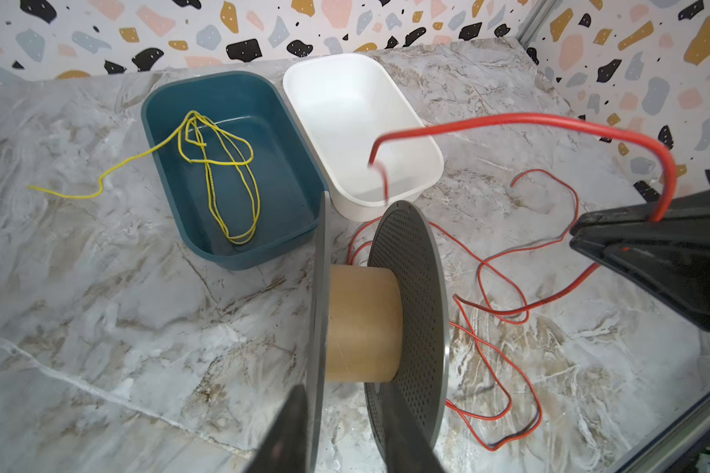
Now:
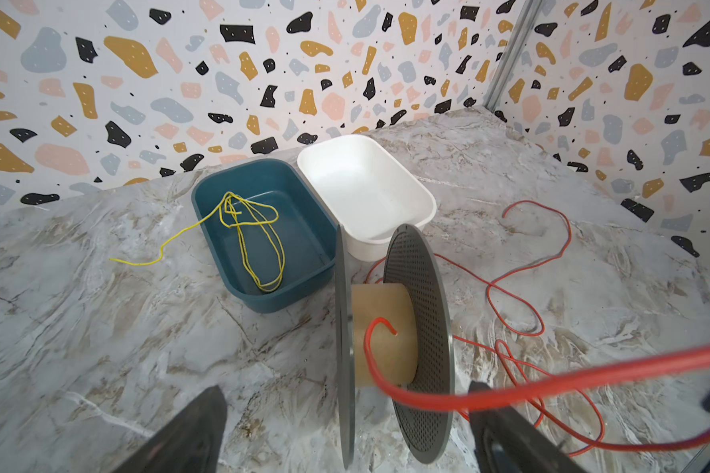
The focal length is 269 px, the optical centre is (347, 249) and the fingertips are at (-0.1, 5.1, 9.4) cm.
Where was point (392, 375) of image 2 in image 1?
[368, 378]
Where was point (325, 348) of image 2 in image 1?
[298, 315]
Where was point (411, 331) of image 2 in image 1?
[396, 327]
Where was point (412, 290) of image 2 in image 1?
[402, 278]
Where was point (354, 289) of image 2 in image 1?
[335, 271]
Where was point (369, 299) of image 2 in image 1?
[352, 285]
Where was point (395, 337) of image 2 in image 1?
[378, 333]
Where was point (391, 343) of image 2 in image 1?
[372, 340]
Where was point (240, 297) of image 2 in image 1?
[200, 255]
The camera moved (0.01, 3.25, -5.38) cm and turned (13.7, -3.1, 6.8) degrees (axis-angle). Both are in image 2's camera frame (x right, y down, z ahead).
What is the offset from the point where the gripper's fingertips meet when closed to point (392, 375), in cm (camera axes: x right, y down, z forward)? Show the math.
Match in image 1: (368, 378)
Lens distortion: small
Without the rotation = (368, 378) rotated by (-13.7, 3.1, -6.8) degrees = (410, 465)
Shift in y = 465 − 375 = 90 px
Pixels from centre = 465 − 249 = 216 px
Depth = (focal length × move down − pixels from centre × move ahead) / shift = (269 × 3.25 − 216 × (-5.38)) / 90 = (874.25 − (-1162.08)) / 90 = 2036.33 / 90 = 22.6 cm
Right of the camera ≈ 3.8 cm
Down from the camera ≈ 9.9 cm
Offset = (right, down, depth) − fingertips = (3.8, 9.9, 22.6) − (-0.1, 5.1, 9.4) = (3.9, 4.8, 13.2) cm
Would closing now pinch that exact spot? no
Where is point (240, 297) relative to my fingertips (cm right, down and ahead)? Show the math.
Match in image 1: (200, 255)
Lens distortion: small, but non-square pixels can throw off triangulation
Estimated depth ≈ 31.6 cm
Right of the camera ≈ -12.6 cm
Down from the camera ≈ 5.2 cm
Offset = (right, down, depth) − fingertips = (-12.6, 5.2, 31.6) − (-0.1, 5.1, 9.4) = (-12.5, 0.1, 22.2) cm
Would closing now pinch that exact spot? no
